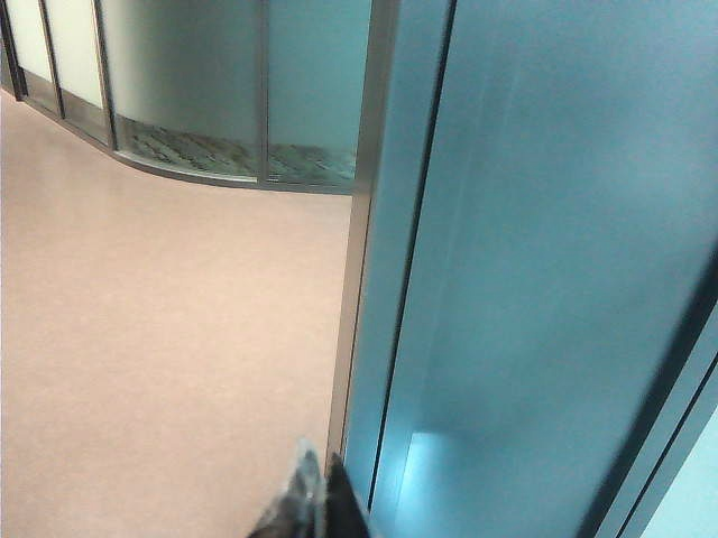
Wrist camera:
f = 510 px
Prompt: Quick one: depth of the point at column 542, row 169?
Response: 1.0 feet

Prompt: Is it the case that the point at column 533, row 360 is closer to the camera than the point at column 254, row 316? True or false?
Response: true

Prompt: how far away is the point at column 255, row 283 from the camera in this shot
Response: 6.0 feet

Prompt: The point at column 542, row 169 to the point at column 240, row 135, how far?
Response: 7.9 feet

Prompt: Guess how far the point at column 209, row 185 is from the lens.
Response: 8.4 feet

